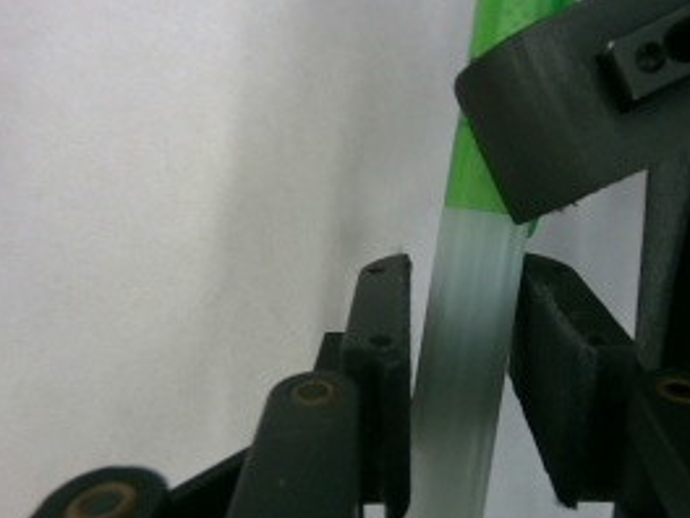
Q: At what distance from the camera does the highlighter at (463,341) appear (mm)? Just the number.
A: 85
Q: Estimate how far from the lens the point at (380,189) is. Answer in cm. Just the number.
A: 14.9
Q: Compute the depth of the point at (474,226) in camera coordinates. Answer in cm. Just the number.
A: 8.4
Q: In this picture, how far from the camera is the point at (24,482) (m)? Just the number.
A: 0.133
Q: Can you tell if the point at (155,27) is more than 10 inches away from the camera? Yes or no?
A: no
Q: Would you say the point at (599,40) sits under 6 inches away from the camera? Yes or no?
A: yes
